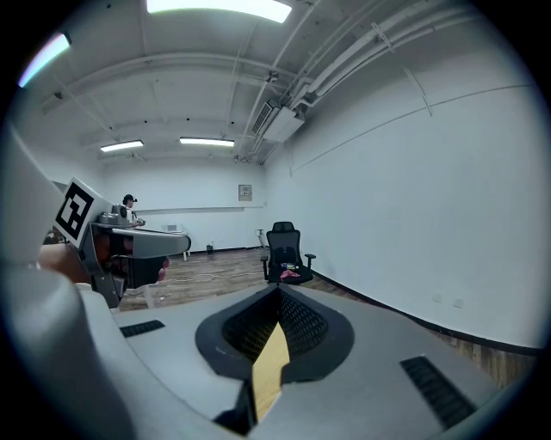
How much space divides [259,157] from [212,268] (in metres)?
3.570

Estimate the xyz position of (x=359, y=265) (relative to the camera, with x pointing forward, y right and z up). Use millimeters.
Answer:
(1488, 1058, -554)

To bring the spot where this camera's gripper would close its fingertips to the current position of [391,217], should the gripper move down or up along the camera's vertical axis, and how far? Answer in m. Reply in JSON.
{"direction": "up", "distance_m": 0.105}

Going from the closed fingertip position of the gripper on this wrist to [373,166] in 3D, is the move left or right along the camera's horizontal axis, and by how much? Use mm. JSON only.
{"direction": "right", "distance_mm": 1120}

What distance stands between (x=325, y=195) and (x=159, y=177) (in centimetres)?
472.2

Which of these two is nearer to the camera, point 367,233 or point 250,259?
point 367,233

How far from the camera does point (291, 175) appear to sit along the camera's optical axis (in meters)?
2.865

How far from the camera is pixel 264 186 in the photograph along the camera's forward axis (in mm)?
4472

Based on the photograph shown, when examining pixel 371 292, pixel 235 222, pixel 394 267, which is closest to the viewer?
pixel 394 267

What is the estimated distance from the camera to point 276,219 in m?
3.655

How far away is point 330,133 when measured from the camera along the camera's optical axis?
1.761 meters

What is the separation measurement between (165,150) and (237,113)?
2.545m

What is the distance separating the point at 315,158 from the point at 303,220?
1197mm

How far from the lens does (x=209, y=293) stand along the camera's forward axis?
1718 mm

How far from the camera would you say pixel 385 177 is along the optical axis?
114.0 centimetres

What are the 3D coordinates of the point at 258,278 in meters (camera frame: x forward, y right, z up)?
(2.319, -0.364, -1.043)

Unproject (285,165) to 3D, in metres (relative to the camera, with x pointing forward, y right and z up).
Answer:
(3.093, 0.184, 1.438)

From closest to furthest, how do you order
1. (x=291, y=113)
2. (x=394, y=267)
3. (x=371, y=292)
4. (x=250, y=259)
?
(x=394, y=267) → (x=371, y=292) → (x=291, y=113) → (x=250, y=259)

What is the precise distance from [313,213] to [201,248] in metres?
3.586

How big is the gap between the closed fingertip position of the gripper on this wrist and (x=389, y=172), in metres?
1.664

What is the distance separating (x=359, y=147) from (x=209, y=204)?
4.058 metres

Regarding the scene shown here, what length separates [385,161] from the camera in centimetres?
111.0

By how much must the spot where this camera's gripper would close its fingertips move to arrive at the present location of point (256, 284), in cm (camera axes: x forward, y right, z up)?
(198.7, -37.0, -100.4)

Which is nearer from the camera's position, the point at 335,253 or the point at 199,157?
the point at 335,253

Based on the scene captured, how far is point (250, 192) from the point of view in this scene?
431.7cm

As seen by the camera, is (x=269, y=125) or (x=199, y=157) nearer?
(x=269, y=125)

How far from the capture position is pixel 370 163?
4.183 feet
